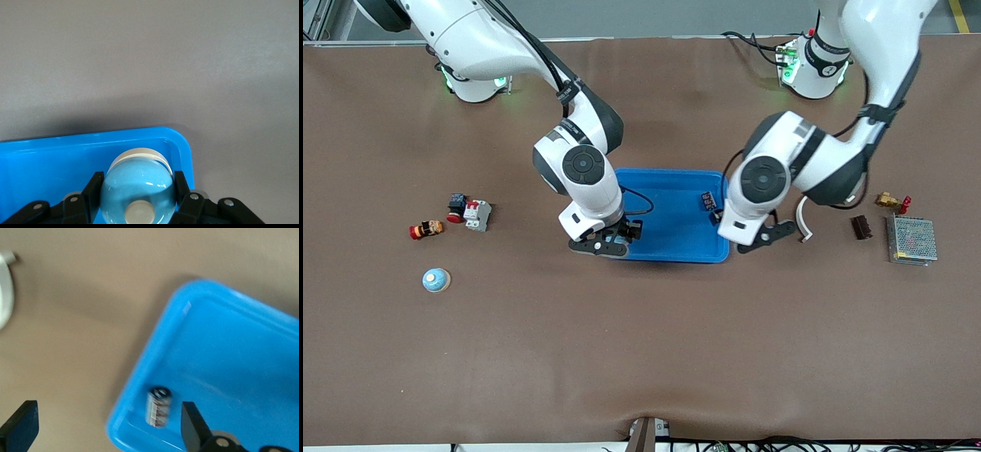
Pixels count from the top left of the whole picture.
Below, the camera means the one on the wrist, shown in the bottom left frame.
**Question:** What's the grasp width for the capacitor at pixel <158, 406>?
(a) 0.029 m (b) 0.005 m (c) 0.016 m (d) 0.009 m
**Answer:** (a) 0.029 m

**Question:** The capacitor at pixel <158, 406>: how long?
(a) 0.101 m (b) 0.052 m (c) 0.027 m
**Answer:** (b) 0.052 m

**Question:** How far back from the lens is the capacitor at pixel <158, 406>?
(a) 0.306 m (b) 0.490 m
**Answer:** (a) 0.306 m

